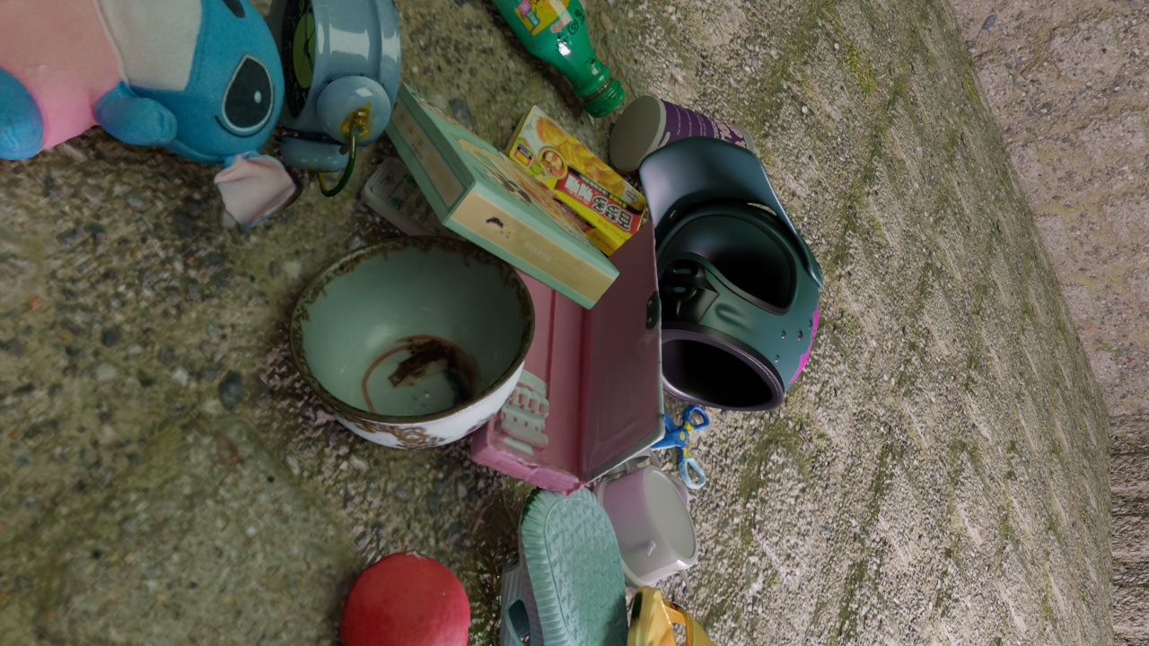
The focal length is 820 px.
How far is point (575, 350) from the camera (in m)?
0.59
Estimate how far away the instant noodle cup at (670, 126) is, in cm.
89.3
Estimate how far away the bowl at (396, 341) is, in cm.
57.4
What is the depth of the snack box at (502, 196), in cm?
63.0
